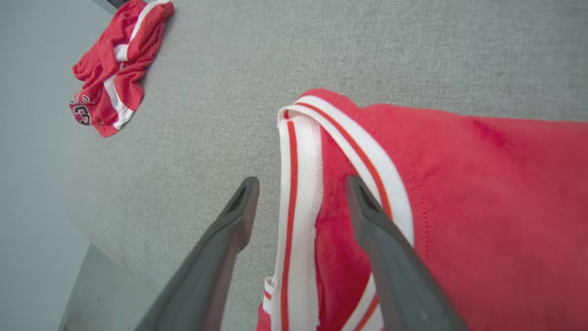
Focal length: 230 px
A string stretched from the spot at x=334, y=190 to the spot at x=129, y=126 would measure 0.314m.
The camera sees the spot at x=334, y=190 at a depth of 0.110m.
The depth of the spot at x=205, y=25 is 0.279m.
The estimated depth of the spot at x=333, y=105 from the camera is 0.116m.
